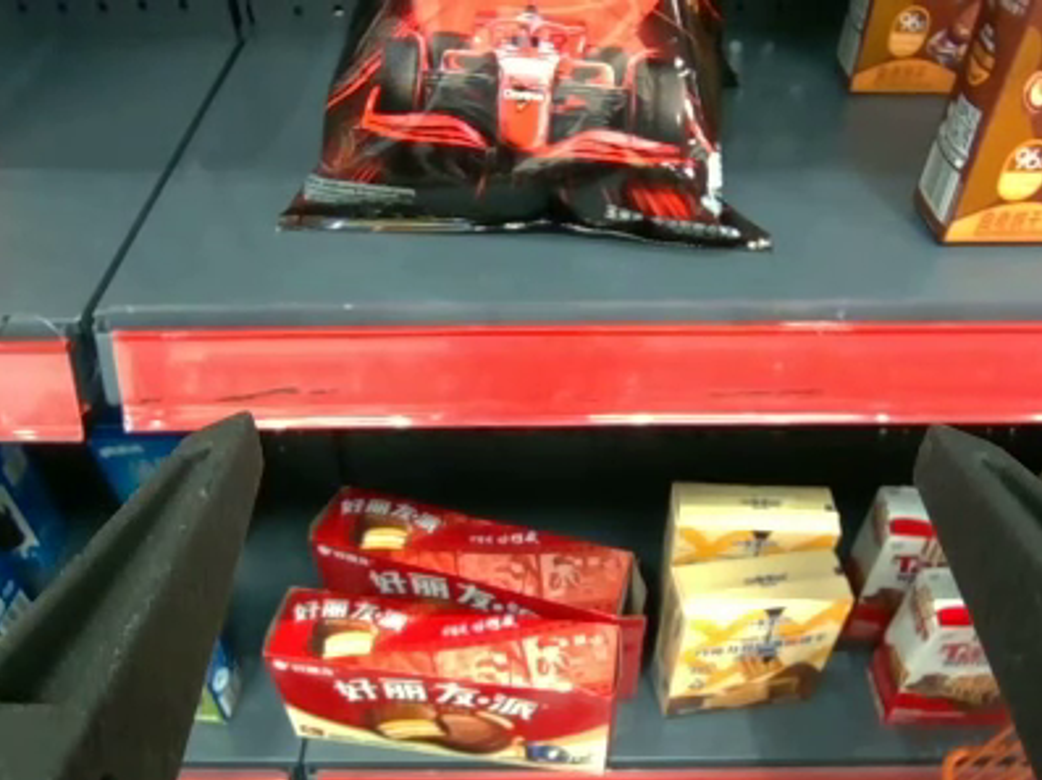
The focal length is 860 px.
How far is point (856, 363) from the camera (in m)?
0.374
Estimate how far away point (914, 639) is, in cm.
69.0
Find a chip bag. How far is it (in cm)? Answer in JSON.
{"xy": [523, 108], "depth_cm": 34.1}
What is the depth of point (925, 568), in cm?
70.4
